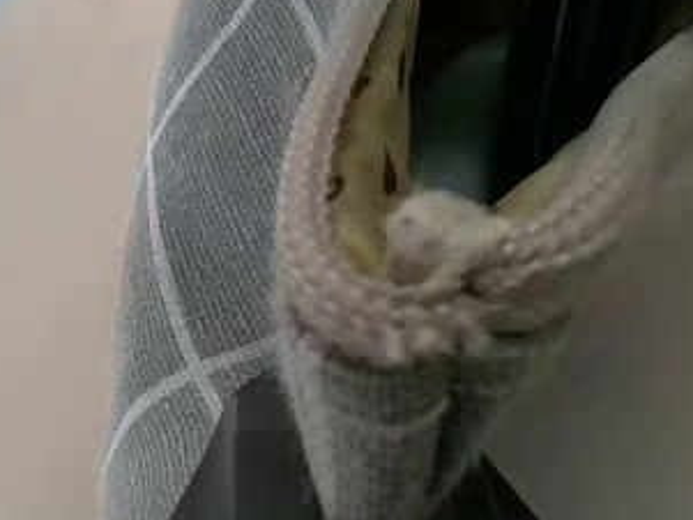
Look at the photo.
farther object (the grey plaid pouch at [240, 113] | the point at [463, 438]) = grey plaid pouch at [240, 113]
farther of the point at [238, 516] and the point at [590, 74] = point at [590, 74]
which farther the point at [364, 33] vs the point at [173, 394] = point at [173, 394]
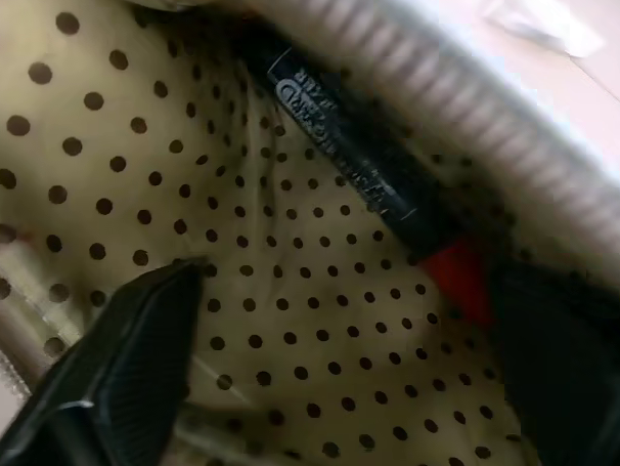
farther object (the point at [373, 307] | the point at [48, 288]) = point at [373, 307]
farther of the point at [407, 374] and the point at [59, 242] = point at [407, 374]
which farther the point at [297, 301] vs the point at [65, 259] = point at [297, 301]
